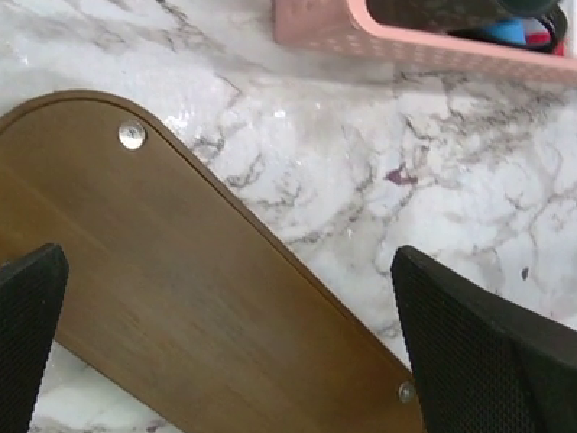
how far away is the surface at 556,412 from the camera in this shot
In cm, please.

roughly 7.2 cm

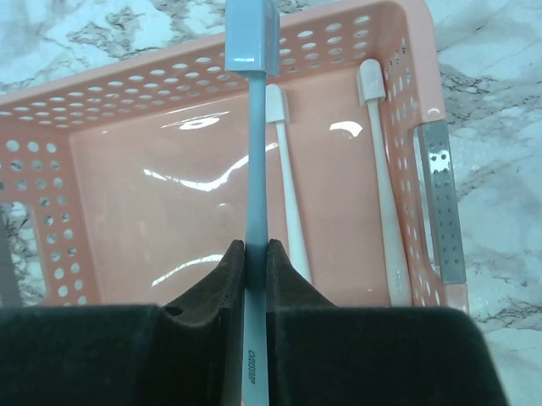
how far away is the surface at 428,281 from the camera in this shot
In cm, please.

roughly 19.1 cm

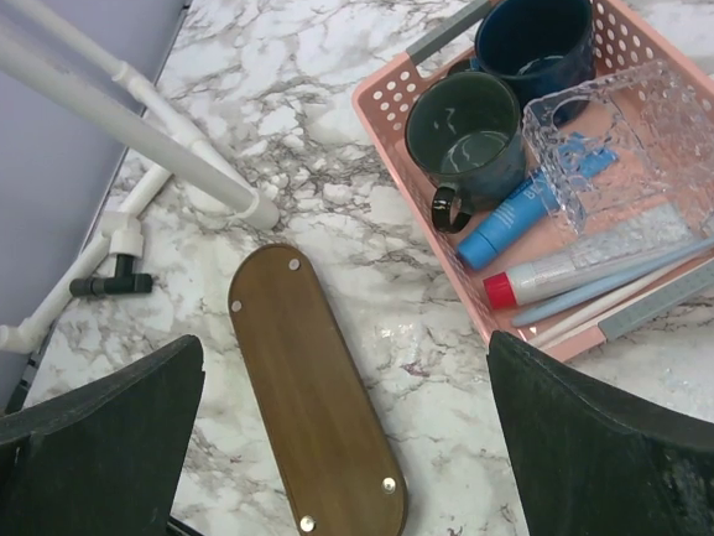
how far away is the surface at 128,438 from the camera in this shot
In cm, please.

roughly 10.1 cm

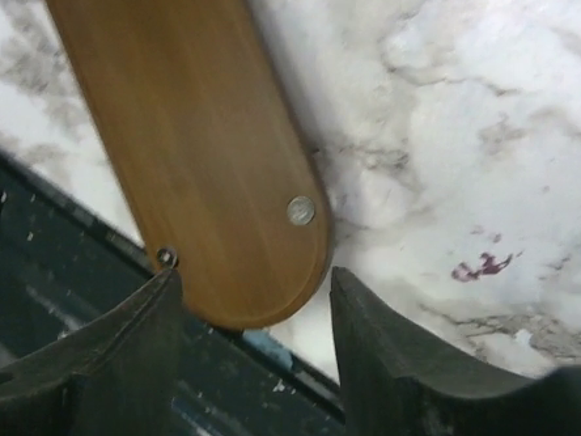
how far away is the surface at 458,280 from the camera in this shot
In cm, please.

roughly 22.5 cm

